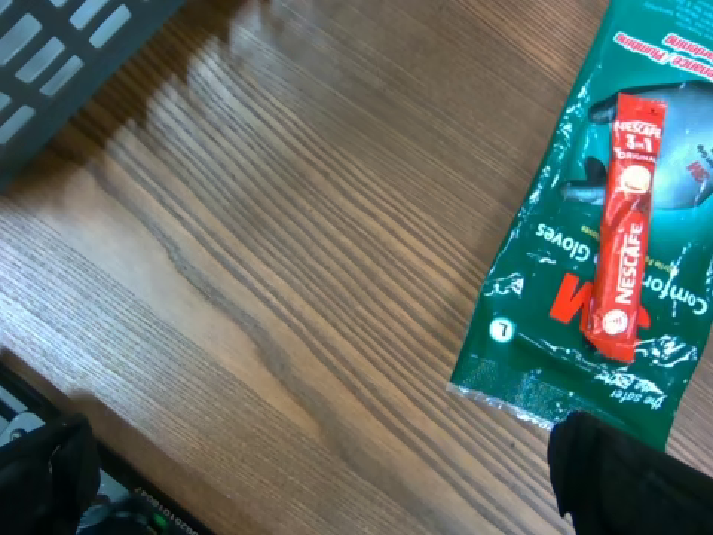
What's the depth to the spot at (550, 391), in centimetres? The depth is 29.2cm.
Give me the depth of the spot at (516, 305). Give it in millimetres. I'd say 294mm.
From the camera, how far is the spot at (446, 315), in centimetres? The depth is 30.3cm.
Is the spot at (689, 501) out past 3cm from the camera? yes
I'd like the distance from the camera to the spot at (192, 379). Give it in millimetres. I'd say 293mm.
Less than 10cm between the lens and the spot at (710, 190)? no
